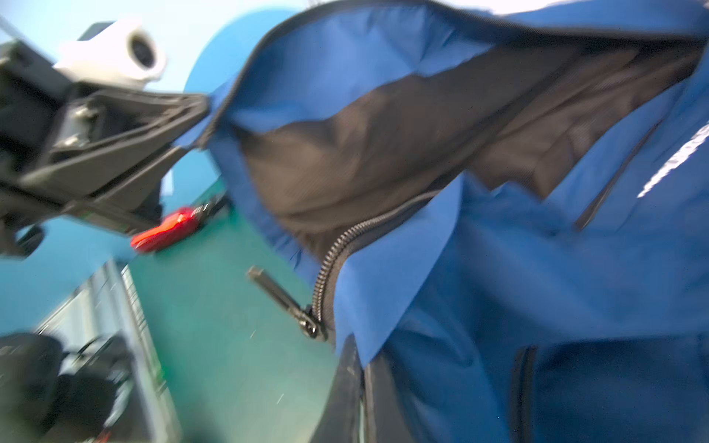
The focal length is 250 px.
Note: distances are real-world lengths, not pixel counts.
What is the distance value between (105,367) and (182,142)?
34.5cm

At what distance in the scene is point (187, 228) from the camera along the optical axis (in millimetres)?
462

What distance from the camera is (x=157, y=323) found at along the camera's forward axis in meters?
0.370

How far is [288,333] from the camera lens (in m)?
0.295

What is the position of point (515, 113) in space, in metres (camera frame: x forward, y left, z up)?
(0.231, -0.150, 0.081)

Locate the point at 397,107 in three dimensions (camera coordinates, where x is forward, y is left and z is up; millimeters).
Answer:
(179, -30, 66)

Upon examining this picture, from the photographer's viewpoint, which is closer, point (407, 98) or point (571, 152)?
point (407, 98)

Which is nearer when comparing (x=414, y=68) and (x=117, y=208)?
(x=117, y=208)

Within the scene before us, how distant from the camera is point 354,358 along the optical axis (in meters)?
0.077

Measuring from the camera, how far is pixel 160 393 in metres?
0.301

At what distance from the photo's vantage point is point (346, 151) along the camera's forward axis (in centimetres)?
16.8

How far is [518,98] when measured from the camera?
22.2cm

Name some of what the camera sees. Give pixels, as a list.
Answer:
- jacket (499, 287)

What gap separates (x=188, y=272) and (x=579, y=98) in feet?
1.842

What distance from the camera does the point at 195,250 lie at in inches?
17.52

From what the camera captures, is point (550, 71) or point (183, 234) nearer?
point (550, 71)

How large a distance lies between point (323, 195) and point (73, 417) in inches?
13.69

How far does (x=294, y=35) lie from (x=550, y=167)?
0.783 feet
